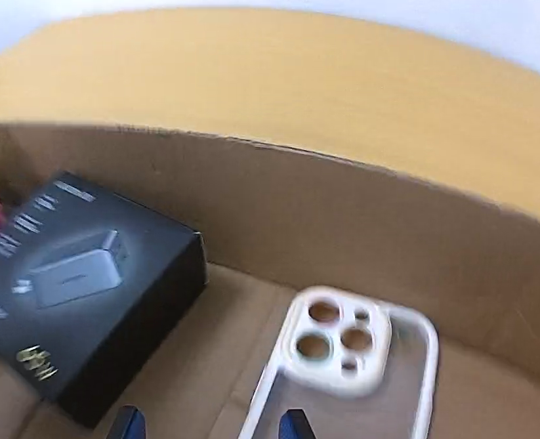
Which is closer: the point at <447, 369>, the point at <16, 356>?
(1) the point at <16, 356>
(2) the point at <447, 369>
1

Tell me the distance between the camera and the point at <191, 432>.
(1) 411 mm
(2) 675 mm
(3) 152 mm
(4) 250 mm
3

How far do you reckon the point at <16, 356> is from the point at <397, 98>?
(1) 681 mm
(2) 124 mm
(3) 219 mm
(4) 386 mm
4

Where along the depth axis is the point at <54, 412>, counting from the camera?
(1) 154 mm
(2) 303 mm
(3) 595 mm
1

